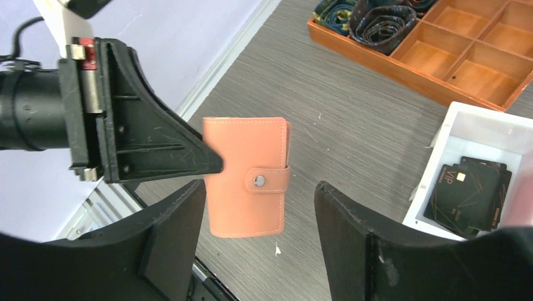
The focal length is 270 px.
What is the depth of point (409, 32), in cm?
44.1
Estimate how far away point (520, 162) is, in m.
0.369
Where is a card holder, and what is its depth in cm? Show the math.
Pixel: (249, 140)
Edge pixels: (247, 118), (247, 236)
Size in the image = 236 - 118 = 118 px
Actual size ≈ 10.1 cm
Distance from the camera = focal length × actual size / size in the image = 270 × 10.1 / 118 = 23.1 cm
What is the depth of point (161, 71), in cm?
58.2
